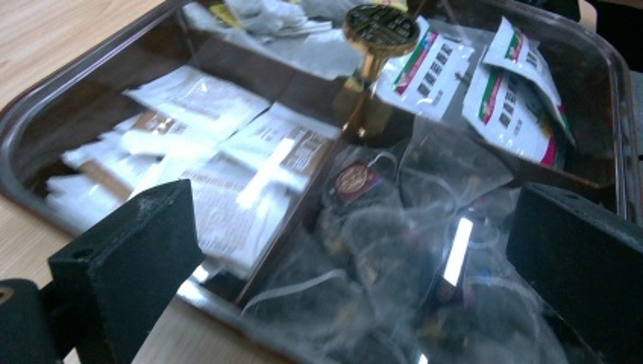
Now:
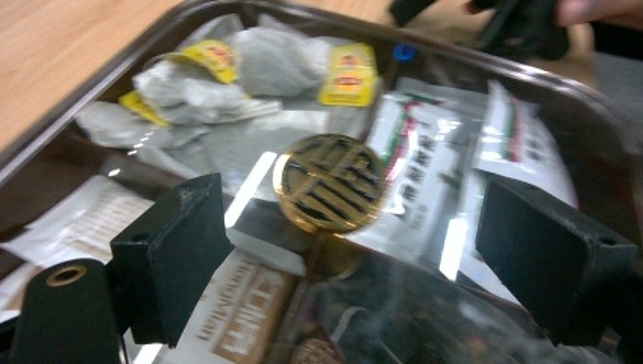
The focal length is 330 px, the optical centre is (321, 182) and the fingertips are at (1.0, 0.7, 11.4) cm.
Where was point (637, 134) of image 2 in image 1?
[614, 51]
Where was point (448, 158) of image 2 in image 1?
[461, 65]
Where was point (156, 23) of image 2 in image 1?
out of view
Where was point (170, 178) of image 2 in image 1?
[249, 57]
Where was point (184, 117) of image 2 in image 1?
[257, 24]
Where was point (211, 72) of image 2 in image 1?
out of view
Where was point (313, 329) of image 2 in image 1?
[351, 163]
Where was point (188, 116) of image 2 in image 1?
[261, 23]
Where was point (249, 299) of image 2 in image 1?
[303, 145]
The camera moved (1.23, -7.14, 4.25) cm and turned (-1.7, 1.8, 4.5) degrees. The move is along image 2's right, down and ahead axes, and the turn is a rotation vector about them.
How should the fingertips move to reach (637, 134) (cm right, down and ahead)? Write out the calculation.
In image 1: (614, 51)
Lens distortion: small
Without the rotation = (614, 51) rotated by (1.7, -1.8, -4.5) degrees = (588, 21)
Parallax in y = 21 − 134 = -113 px
Pixels from centre = 21 − 182 = -161 px
Depth = (focal length × move down − pixels from centre × move ahead) / parallax = (330 × (-7.14) − (-161) × 4.25) / (-113) = (-2356.2 − (-684.25)) / (-113) = -1671.95 / (-113) = 14.8 cm
Right of the camera = (x − centre x) × depth / focal length = (637 − 321) × 14.8 / 330 = 14.2 cm
Down from the camera = (y − centre y) × depth / focal length = (134 − 182) × 14.8 / 330 = -2.2 cm
Offset = (right, down, depth) − fingertips = (14.2, -2.2, 14.8) − (1.0, 0.7, 11.4) = (13.2, -2.9, 3.4) cm
If I closed now, would that point be between the fingertips? no
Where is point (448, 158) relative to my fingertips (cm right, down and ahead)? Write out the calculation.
In image 1: (461, 65)
Lens distortion: small
Without the rotation = (461, 65) rotated by (1.7, -1.8, -4.5) degrees = (441, 45)
Parallax in y = 45 − 158 = -113 px
Pixels from centre = 45 − 182 = -137 px
Depth = (focal length × move down − pixels from centre × move ahead) / parallax = (330 × (-7.14) − (-137) × 4.25) / (-113) = (-2356.2 − (-582.25)) / (-113) = -1773.95 / (-113) = 15.7 cm
Right of the camera = (x − centre x) × depth / focal length = (448 − 321) × 15.7 / 330 = 6.0 cm
Down from the camera = (y − centre y) × depth / focal length = (158 − 182) × 15.7 / 330 = -1.1 cm
Offset = (right, down, depth) − fingertips = (6.0, -1.1, 15.7) − (1.0, 0.7, 11.4) = (5.0, -1.8, 4.3) cm
If I closed now, would that point be between the fingertips? no
